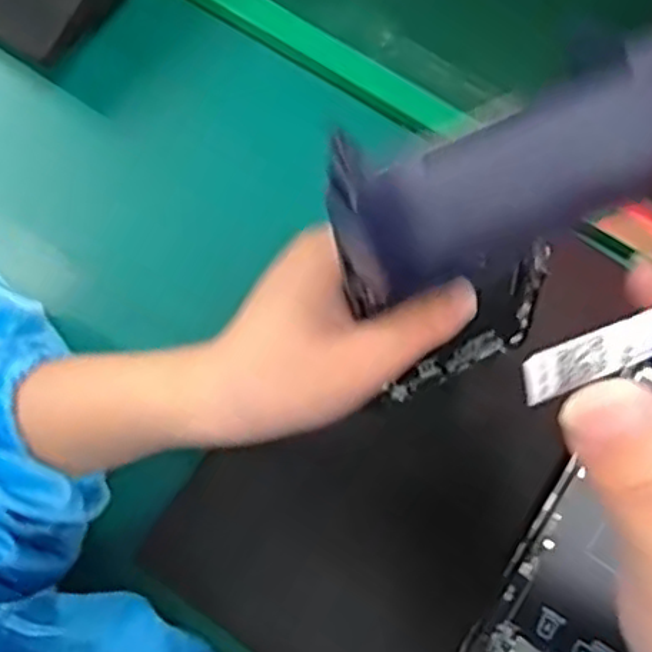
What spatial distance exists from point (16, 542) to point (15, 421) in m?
0.049

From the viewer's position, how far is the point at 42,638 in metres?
0.290

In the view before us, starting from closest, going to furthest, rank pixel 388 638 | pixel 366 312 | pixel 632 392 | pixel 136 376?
pixel 632 392 → pixel 366 312 → pixel 136 376 → pixel 388 638

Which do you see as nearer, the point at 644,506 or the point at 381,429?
the point at 644,506

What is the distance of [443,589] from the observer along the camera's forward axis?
366 mm

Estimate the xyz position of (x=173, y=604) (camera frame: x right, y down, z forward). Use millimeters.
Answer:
(-70, 128, 383)

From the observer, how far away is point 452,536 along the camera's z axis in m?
0.367

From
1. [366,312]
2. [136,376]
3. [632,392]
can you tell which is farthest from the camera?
[136,376]

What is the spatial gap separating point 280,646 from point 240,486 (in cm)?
7.4

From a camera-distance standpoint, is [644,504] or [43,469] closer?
[644,504]

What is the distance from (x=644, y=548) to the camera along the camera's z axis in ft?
0.473

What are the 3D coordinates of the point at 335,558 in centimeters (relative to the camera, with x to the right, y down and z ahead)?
(0.4, 10.7, 37.9)

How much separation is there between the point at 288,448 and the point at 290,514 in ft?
0.099

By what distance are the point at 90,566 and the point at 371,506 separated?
13.1 cm

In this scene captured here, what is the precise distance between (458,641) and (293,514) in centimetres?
9.2

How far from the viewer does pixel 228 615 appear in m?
0.380

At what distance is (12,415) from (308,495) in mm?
137

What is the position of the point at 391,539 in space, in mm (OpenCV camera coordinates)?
(30, 98, 375)

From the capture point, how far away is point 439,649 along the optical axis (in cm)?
36.2

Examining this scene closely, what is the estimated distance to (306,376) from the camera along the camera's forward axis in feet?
0.909

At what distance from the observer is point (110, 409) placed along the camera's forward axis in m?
0.306

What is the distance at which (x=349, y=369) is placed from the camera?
27.5cm

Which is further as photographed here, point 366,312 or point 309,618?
point 309,618
